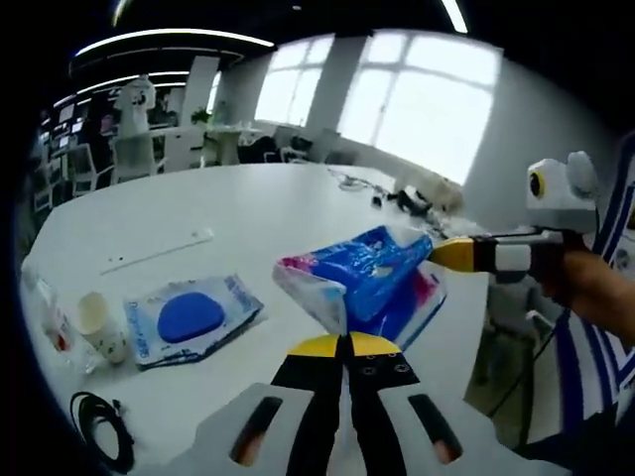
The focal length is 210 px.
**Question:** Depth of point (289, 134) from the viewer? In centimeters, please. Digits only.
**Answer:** 245.4

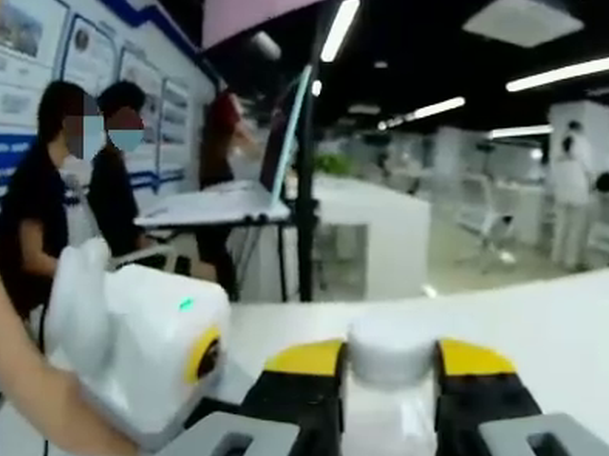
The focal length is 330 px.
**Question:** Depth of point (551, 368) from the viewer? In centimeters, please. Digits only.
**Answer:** 28.7

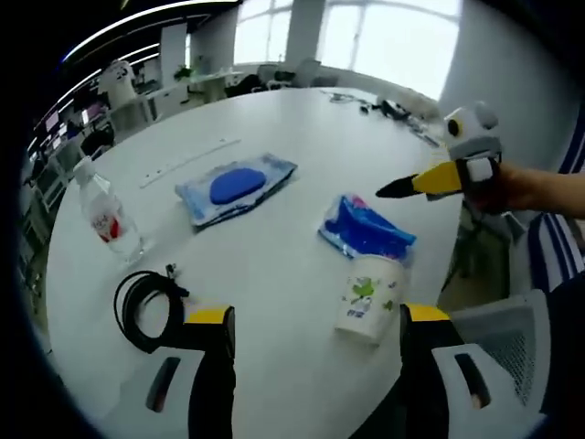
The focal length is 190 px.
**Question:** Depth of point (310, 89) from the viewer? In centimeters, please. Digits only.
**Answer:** 113.4

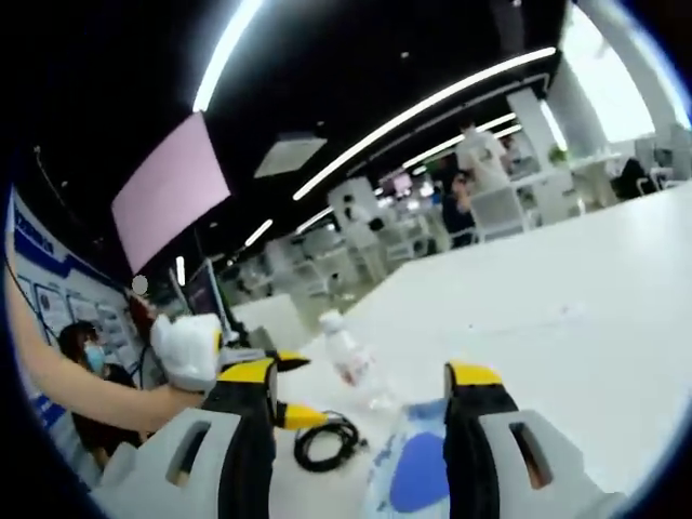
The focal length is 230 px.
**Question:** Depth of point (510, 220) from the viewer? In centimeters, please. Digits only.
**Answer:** 165.5

